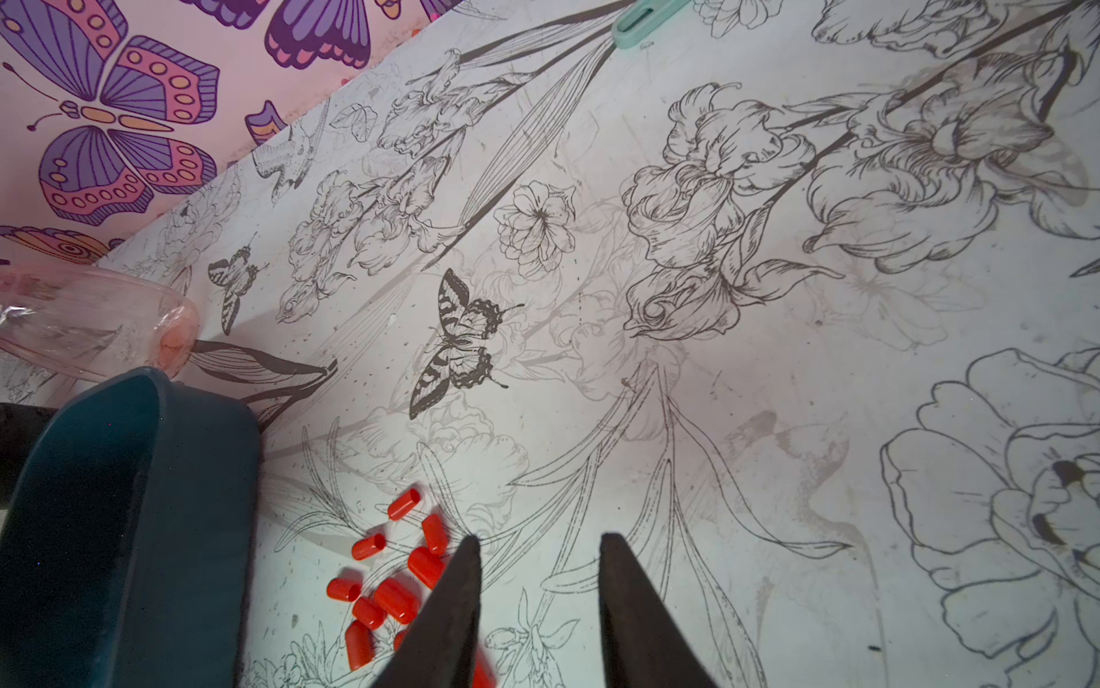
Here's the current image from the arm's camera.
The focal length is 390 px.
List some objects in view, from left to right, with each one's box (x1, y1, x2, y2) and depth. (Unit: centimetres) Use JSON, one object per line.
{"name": "red plastic cylinder", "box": [327, 578, 362, 602], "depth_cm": 20.9}
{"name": "red plastic cylinder", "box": [345, 621, 374, 671], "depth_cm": 19.7}
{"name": "red plastic cylinder", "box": [352, 533, 386, 561], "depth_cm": 20.9}
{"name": "red plastic cylinder", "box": [352, 597, 386, 630], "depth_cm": 20.0}
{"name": "red plastic cylinder", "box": [373, 578, 419, 624], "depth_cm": 19.4}
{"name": "red plastic cylinder", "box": [388, 488, 421, 521], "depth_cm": 20.9}
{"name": "red plastic cylinder", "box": [407, 547, 445, 589], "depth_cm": 19.3}
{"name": "red plastic cylinder", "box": [422, 514, 449, 557], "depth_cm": 20.0}

